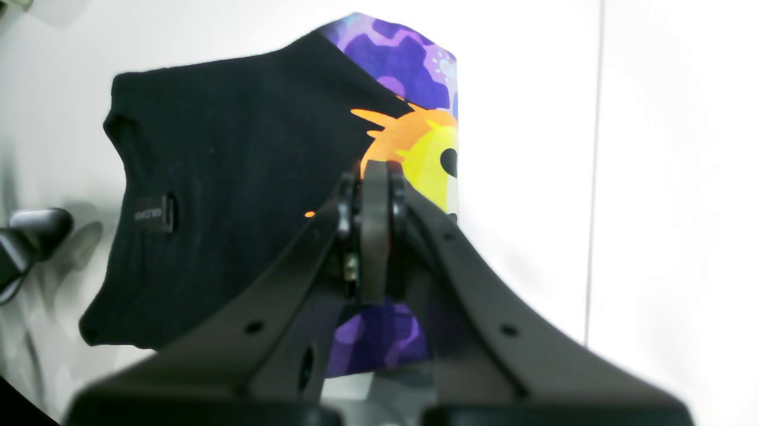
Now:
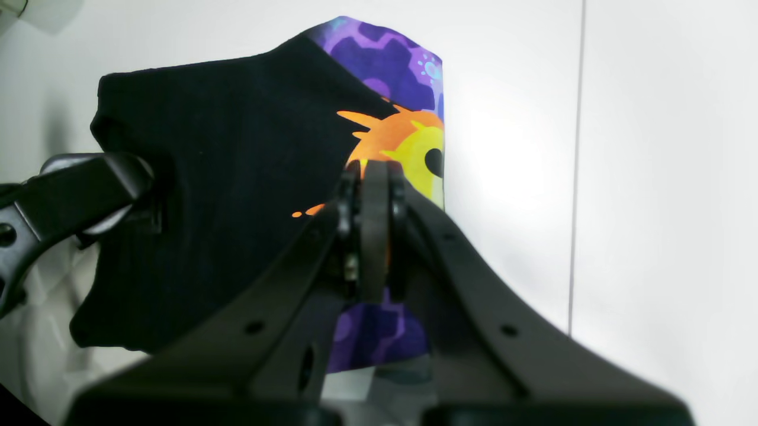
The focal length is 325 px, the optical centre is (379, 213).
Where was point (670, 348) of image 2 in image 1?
[687, 352]
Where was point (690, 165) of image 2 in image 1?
[710, 167]
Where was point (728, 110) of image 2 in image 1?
[749, 111]
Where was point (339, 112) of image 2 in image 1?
[352, 111]
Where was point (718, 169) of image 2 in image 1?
[739, 171]
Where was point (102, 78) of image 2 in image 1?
[115, 77]
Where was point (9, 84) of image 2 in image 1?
[18, 82]
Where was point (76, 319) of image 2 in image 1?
[85, 317]
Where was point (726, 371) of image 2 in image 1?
[744, 376]
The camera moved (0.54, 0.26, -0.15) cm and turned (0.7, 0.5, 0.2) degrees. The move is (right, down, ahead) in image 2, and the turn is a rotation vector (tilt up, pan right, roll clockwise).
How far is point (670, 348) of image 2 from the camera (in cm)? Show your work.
Match in image 1: (687, 352)
Lens distortion: small
Corrected for the turn = (687, 352) rotated by (-0.7, -0.5, -0.2) degrees = (684, 354)
Disparity in x = 684 - 670 = 14 px
Pixels from centre = 684 - 379 = 305 px
Depth = (focal length * move right - pixels from centre * move ahead) / disparity = (325 * 0.54 - 305 * (-0.15)) / 14 = (175.5 - (-45.75)) / 14 = 221.25 / 14 = 15.8 cm
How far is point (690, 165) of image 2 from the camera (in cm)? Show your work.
Match in image 1: (710, 167)
Lens distortion: small
Corrected for the turn = (710, 167) rotated by (-0.7, -0.5, -0.2) degrees = (704, 170)
Disparity in x = 704 - 690 = 14 px
Pixels from centre = 704 - 379 = 325 px
Depth = (focal length * move right - pixels from centre * move ahead) / disparity = (325 * 0.54 - 325 * (-0.15)) / 14 = (175.5 - (-48.75)) / 14 = 224.25 / 14 = 16.0 cm
